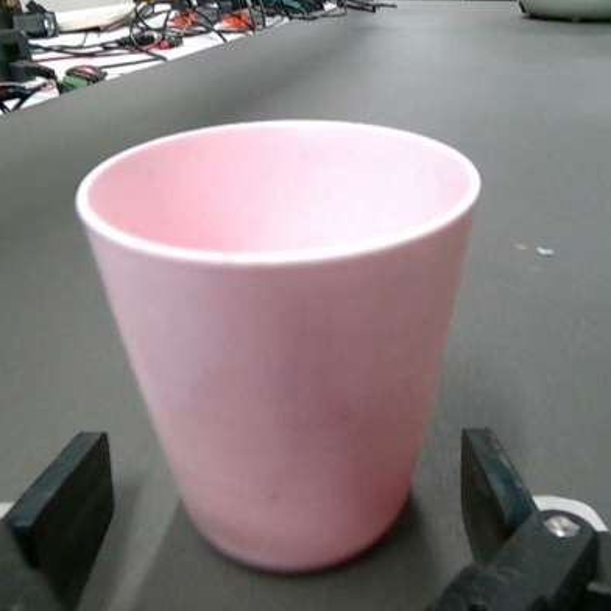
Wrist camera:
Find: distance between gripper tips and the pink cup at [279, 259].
3.9 inches
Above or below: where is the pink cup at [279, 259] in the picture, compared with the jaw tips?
above
